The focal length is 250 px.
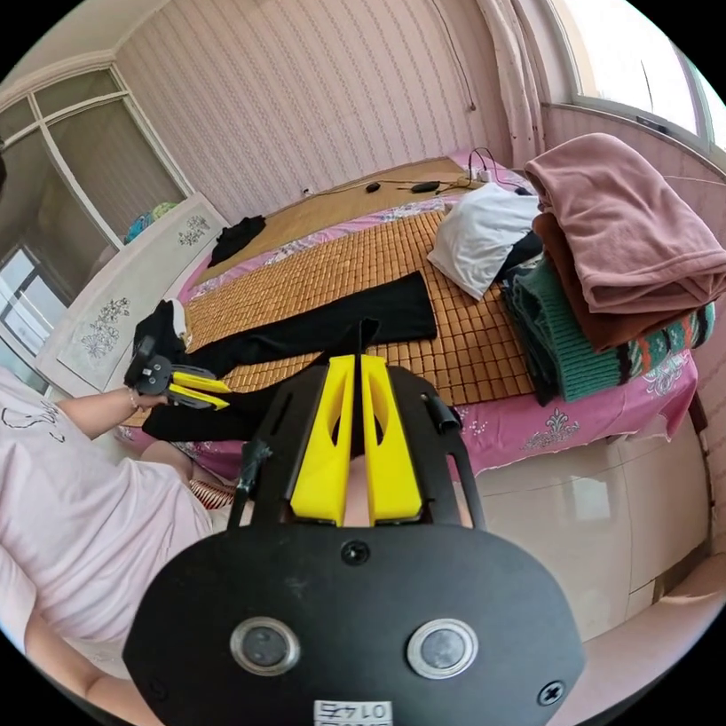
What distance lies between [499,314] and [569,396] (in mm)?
246

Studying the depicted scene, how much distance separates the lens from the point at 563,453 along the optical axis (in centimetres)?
68.6

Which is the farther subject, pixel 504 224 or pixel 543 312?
pixel 504 224

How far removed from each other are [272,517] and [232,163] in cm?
239.4

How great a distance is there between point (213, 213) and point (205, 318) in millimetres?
1427

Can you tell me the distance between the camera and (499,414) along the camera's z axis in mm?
383

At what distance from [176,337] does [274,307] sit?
1.569 feet

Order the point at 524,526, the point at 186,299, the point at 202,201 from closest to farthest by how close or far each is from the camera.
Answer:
the point at 524,526 < the point at 186,299 < the point at 202,201

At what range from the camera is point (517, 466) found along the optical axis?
0.723 m

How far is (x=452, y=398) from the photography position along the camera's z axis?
0.421 m

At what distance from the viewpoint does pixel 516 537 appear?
0.590 metres

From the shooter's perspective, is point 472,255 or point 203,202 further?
point 203,202

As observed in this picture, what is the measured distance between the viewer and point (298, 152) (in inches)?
56.94

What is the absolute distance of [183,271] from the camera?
4.760ft

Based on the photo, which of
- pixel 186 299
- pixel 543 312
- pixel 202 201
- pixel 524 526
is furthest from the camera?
pixel 202 201

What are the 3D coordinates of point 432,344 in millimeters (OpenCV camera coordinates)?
(145, -38, 505)

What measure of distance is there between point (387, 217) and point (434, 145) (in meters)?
1.103

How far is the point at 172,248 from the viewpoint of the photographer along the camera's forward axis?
136.9cm

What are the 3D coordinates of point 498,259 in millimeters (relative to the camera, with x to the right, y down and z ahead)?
(307, -231, 488)

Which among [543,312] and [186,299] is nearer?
[543,312]

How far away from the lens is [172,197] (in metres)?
1.507

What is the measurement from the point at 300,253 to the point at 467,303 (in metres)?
0.804

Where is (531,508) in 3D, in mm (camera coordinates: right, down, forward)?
(550, 476, 624)
